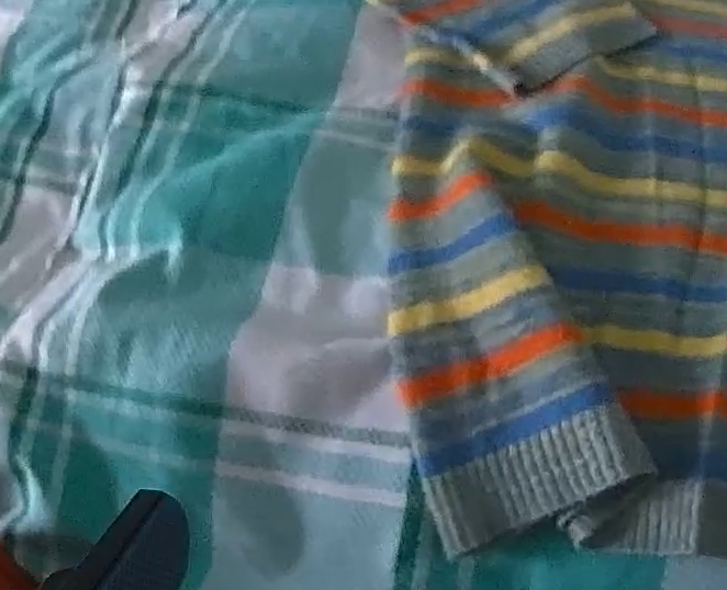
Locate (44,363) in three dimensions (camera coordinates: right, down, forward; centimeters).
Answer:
(-14.2, 2.9, 27.6)

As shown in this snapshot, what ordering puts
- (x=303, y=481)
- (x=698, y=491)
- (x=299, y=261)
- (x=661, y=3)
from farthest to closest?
(x=661, y=3) → (x=299, y=261) → (x=303, y=481) → (x=698, y=491)

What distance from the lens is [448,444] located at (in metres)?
0.24

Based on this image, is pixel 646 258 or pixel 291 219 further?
pixel 291 219

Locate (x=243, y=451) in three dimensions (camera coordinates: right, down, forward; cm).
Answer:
(-4.8, 6.0, 25.8)

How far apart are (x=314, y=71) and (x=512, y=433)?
0.23 meters

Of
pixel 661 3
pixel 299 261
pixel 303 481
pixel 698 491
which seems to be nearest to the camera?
pixel 698 491

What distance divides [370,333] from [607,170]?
0.13 metres

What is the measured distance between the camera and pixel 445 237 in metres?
0.28

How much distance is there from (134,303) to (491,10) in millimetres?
243

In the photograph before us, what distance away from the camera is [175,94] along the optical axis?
13.99 inches

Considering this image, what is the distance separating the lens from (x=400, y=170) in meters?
0.31

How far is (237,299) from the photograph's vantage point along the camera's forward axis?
288 mm

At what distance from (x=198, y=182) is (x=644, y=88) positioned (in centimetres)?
22.7

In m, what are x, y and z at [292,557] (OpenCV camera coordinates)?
(-0.029, 0.099, 0.245)

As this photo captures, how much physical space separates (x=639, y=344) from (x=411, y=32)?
0.22m

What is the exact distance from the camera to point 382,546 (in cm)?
24.0

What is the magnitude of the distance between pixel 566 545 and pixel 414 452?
0.07m

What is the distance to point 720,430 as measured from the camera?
0.22 metres

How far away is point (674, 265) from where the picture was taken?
25.8cm

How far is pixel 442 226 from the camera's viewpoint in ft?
0.92

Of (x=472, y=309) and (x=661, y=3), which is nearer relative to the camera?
(x=472, y=309)
